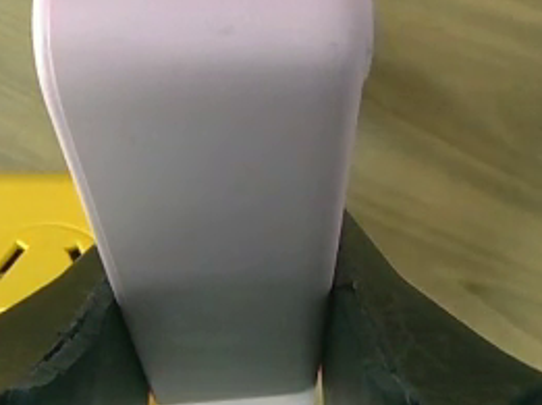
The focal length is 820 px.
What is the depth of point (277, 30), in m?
0.072
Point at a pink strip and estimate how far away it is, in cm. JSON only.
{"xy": [204, 92], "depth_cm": 7.5}
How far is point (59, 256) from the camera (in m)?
0.158
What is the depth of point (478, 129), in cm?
22.6
